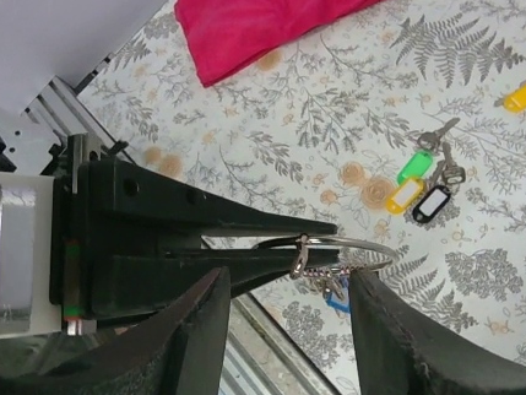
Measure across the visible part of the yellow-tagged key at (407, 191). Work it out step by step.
Actual size ~ 4.8 cm
Edge pixels: (389, 211), (420, 179)
Apparent size = sqrt((420 - 389)**2 + (211 - 179)**2) = 45 px
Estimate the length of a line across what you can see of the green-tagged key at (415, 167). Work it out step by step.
Actual size ~ 4.7 cm
Edge pixels: (399, 184), (429, 154)
Apparent size = sqrt((429 - 399)**2 + (184 - 154)**2) = 42 px
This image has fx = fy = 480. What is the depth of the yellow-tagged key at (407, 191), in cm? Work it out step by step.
Distance from the camera = focal length * actual size / apparent size = 480 * 4.8 / 45 = 51.2 cm
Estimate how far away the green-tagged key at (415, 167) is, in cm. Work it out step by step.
Distance from the camera = focal length * actual size / apparent size = 480 * 4.7 / 42 = 53.7 cm
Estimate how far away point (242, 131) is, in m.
0.634
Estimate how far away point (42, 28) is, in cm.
75.0
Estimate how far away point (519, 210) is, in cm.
48.1
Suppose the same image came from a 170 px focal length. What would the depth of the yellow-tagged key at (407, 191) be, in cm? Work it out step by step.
Distance from the camera = focal length * actual size / apparent size = 170 * 4.8 / 45 = 18.1 cm
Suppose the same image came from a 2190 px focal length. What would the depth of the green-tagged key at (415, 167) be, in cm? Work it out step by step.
Distance from the camera = focal length * actual size / apparent size = 2190 * 4.7 / 42 = 245.1 cm
